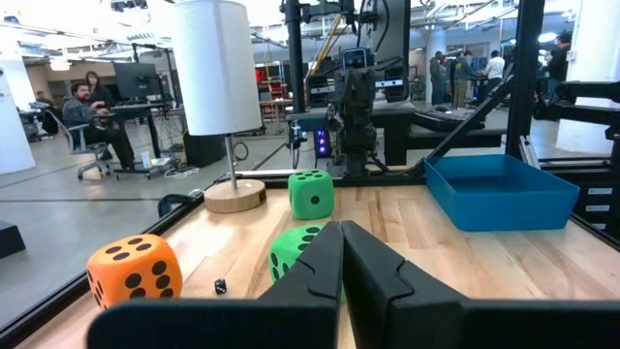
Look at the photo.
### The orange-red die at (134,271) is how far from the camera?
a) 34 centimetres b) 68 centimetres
a

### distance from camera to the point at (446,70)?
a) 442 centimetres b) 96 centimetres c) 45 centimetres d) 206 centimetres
a

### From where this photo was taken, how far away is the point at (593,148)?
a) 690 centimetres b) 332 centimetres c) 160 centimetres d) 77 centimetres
b

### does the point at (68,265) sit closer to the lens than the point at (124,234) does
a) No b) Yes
b

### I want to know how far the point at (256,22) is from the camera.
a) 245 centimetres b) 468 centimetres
b

